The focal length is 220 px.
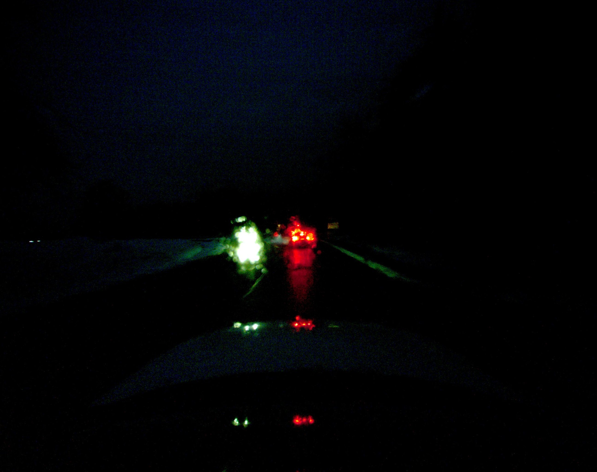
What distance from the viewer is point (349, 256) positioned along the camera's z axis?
1391cm

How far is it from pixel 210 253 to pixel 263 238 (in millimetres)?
12998

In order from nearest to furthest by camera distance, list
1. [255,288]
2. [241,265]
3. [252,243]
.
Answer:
[255,288] → [241,265] → [252,243]

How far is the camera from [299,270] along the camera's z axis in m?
8.97

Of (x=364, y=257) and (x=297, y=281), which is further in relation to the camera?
(x=364, y=257)

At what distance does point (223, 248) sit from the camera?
77.0 ft

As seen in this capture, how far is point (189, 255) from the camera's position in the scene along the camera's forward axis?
62.0ft

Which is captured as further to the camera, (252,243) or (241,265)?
(252,243)

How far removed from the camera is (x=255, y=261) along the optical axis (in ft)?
41.4

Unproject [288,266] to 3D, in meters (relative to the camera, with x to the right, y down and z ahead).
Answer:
(-0.64, 1.44, 10.06)

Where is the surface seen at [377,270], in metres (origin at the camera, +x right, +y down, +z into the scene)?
(3.00, 1.42, 8.92)

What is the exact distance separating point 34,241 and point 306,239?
74.4 m

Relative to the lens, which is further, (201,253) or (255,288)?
(201,253)

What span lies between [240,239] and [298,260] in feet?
83.2

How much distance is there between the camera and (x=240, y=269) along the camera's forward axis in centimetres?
980

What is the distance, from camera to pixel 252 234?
36.5m

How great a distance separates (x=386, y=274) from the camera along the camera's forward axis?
25.9ft

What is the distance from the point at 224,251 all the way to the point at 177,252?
422 centimetres

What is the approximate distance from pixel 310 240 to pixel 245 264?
520 inches

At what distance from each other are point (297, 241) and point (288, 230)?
7738mm

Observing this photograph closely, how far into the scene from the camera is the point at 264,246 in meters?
30.6

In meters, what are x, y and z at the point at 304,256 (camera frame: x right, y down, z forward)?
(0.13, 1.38, 14.45)

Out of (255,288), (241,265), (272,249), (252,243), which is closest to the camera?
(255,288)
